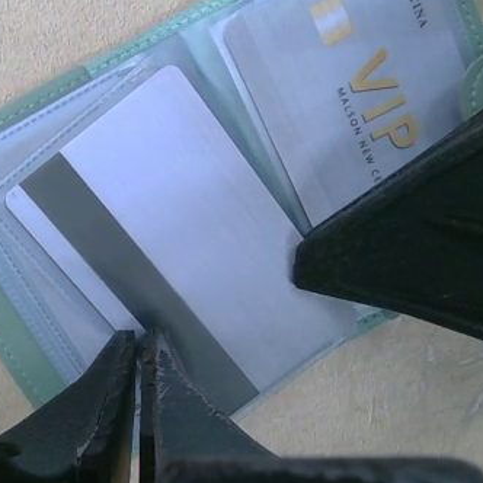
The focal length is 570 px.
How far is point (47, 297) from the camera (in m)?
0.156
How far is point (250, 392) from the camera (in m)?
0.162
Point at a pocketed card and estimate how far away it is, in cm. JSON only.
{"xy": [354, 57], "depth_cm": 15.4}
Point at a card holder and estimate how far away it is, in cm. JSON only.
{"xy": [34, 314], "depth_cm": 15.8}
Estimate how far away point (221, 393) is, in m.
0.161
